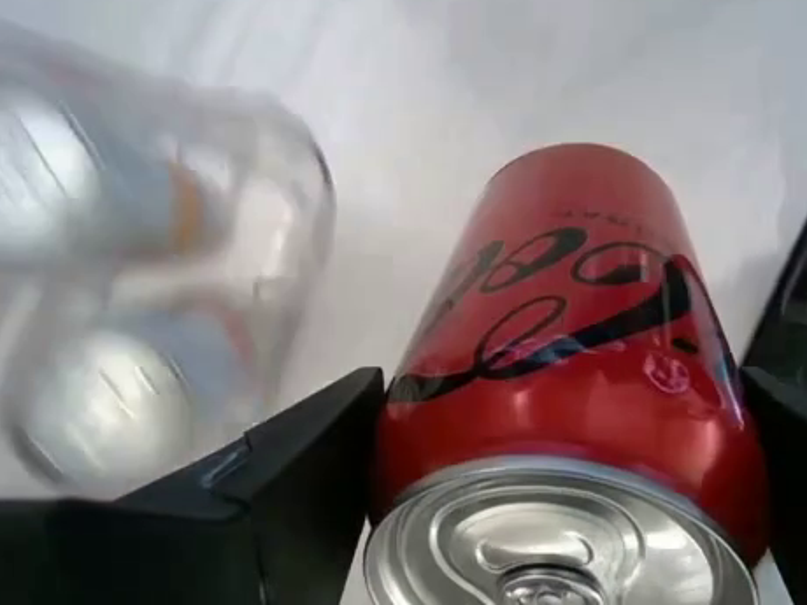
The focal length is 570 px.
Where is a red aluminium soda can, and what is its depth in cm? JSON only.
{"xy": [572, 465], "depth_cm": 7.0}
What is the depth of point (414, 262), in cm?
33.3
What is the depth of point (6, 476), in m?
0.282
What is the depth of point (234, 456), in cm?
6.9
